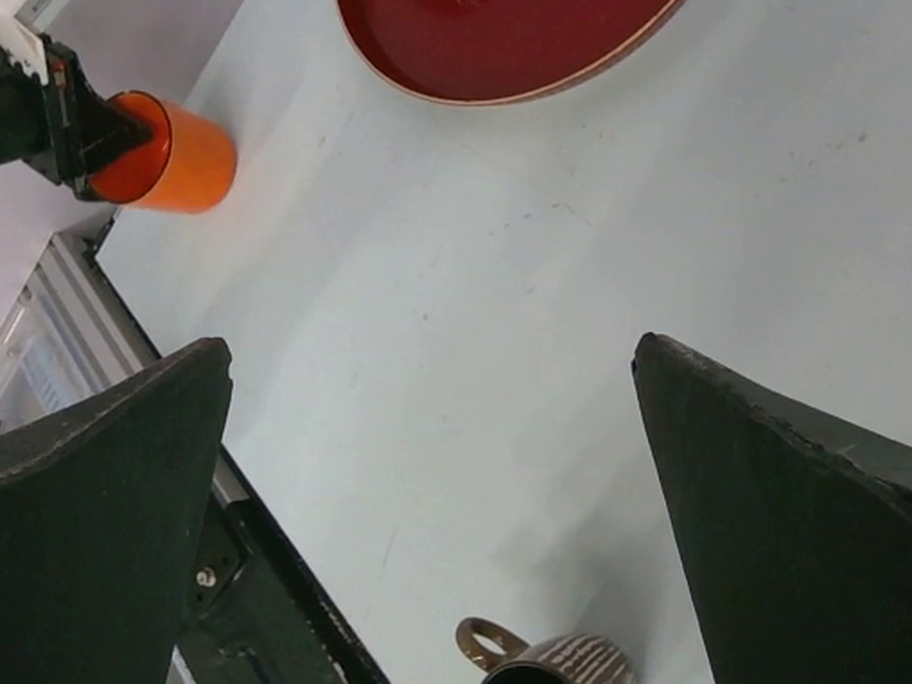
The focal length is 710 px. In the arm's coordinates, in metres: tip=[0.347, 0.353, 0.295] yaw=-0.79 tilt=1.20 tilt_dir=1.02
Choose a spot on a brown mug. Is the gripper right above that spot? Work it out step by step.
Brown mug: at (575, 663)
Going straight down, the gripper lands at: (703, 403)
Offset right in the picture ≈ -0.055 m
Offset up in the picture ≈ -0.120 m
Picture right, in the arm's axes = (cos(yaw), sin(yaw)) = (cos(-0.79), sin(-0.79)) = (0.704, -0.710)
Picture up, in the arm's axes = (-sin(yaw), cos(yaw)) = (0.710, 0.704)
Move = offset right × picture right + offset up × picture up = -0.055 × (0.704, -0.710) + (-0.120) × (0.710, 0.704) = (-0.124, -0.045) m
New position = tip + move = (0.347, 0.353) + (-0.124, -0.045) = (0.223, 0.308) m
Distance to move = √((-0.124)² + (-0.045)²) = 0.132 m
Lined up (within 0.02 m)? 0.132 ≥ 0.02, so no
